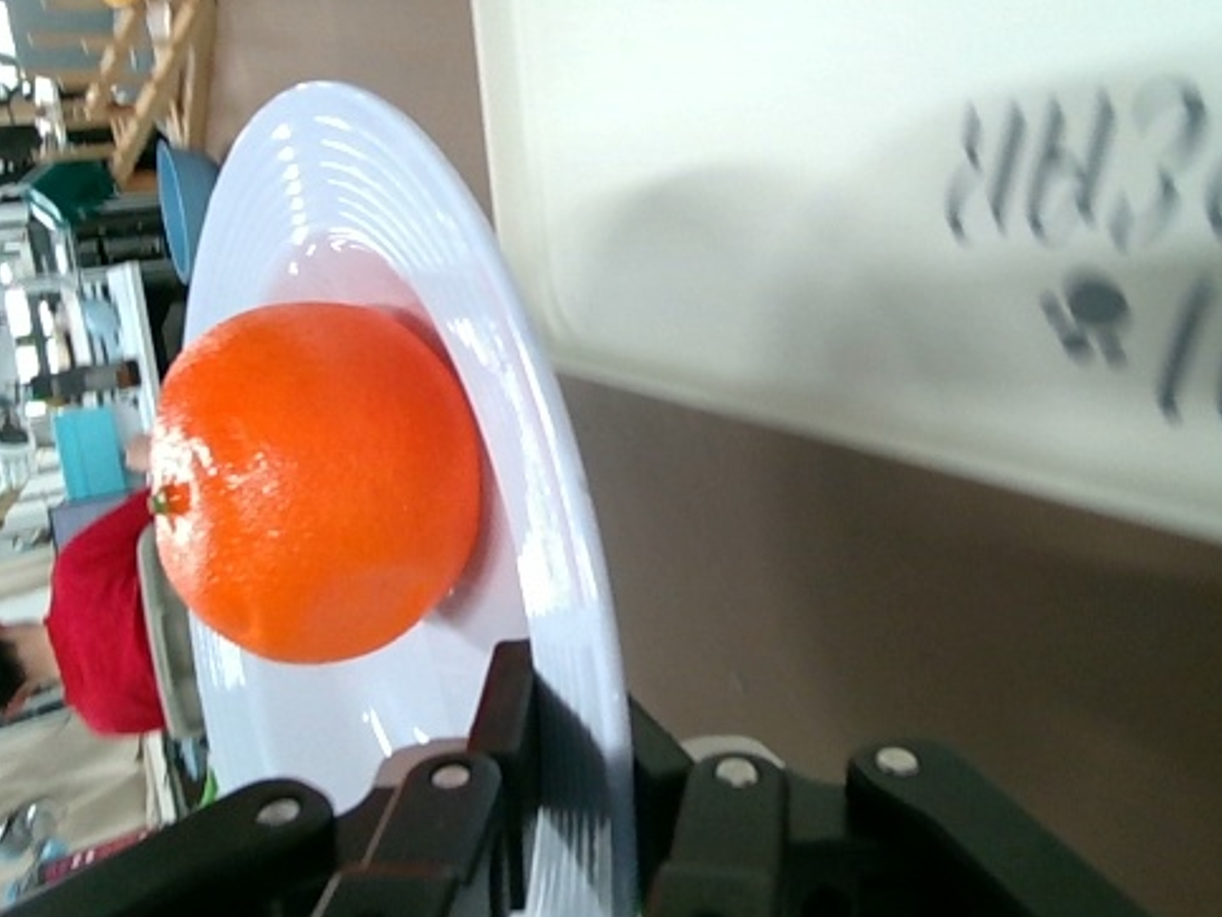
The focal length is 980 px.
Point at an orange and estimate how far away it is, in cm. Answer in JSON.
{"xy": [314, 448], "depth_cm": 18.0}
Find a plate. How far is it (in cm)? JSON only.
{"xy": [337, 205], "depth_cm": 19.3}
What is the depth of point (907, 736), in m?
0.283
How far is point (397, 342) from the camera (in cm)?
19.7
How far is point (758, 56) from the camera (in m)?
0.287
